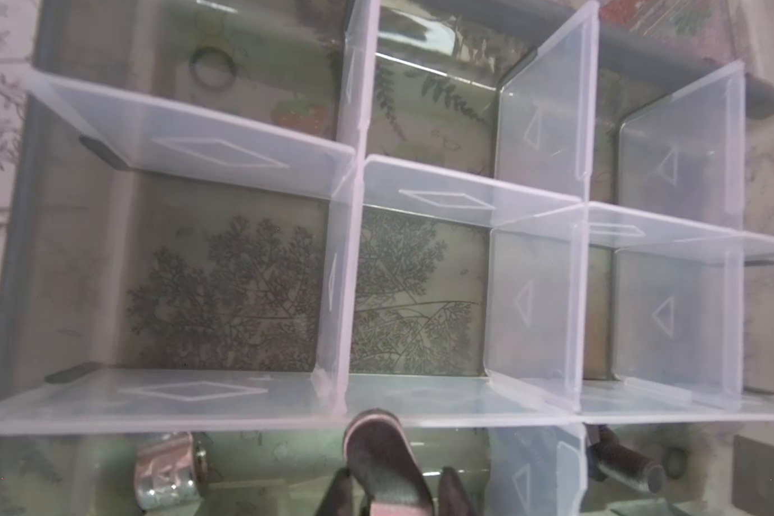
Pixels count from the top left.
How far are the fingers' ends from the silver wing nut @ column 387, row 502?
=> 1.0 cm
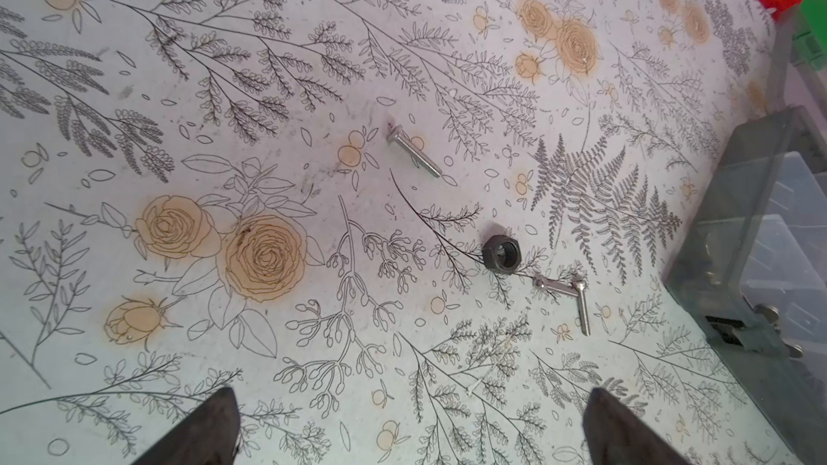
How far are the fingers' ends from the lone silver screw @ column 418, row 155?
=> 13.3 cm
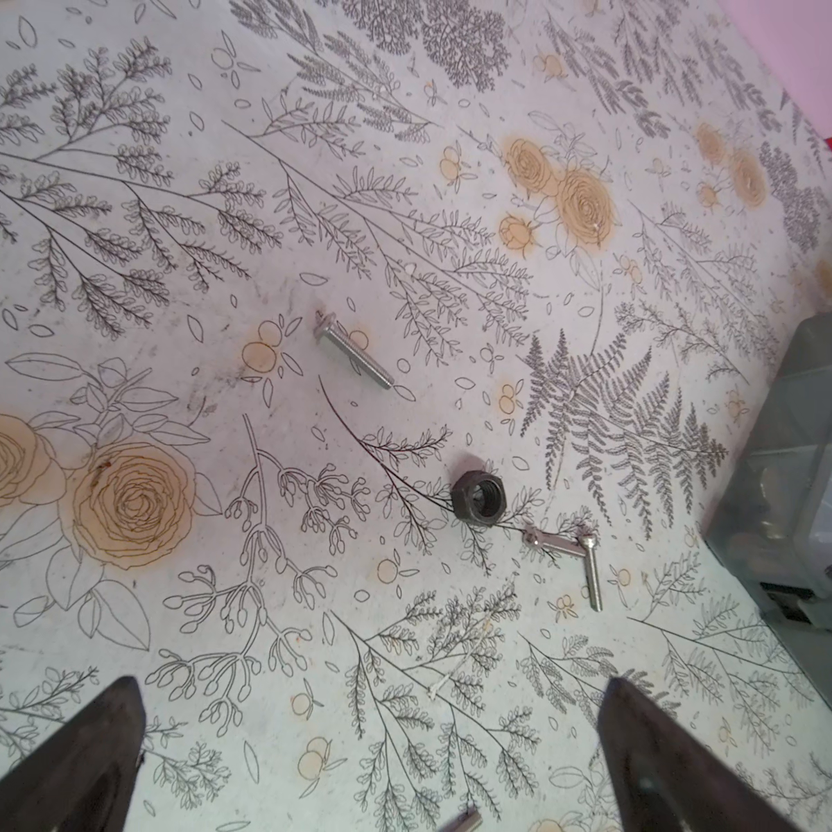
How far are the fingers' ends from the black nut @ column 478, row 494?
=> 11.9 cm
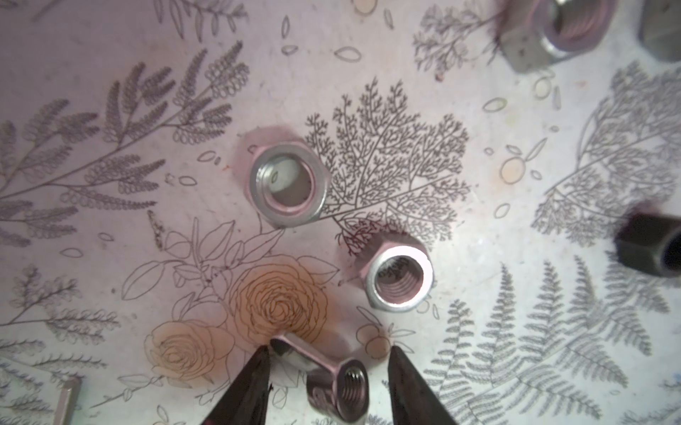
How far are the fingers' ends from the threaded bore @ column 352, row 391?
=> 1.3 cm
